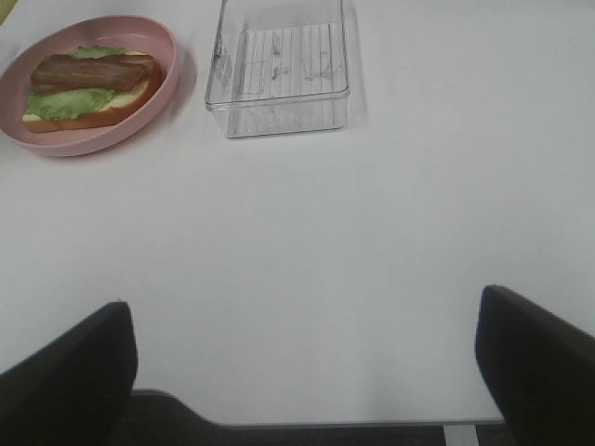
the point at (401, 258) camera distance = 36 centimeters.
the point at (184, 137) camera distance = 46 centimeters.
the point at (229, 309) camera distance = 35 centimeters.
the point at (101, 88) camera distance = 48 centimeters.
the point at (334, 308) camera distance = 34 centimeters.
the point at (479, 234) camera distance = 36 centimeters.
